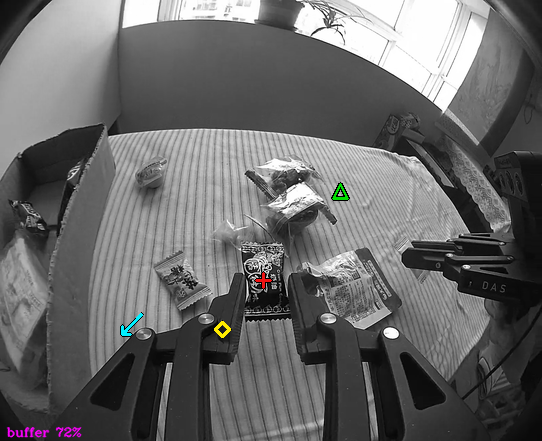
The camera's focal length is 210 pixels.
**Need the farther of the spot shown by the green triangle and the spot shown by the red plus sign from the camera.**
Of the pair the spot shown by the green triangle and the spot shown by the red plus sign, the one farther out is the spot shown by the green triangle.

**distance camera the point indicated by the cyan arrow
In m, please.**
Looking through the camera, the point indicated by the cyan arrow is about 0.108 m away.

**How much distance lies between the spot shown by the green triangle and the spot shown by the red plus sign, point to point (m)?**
A straight line from the spot shown by the green triangle to the spot shown by the red plus sign would be 0.187 m long.

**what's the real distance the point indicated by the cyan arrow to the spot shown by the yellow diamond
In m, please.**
Going straight from the point indicated by the cyan arrow to the spot shown by the yellow diamond covers 0.101 m.

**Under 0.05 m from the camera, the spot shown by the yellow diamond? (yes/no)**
no

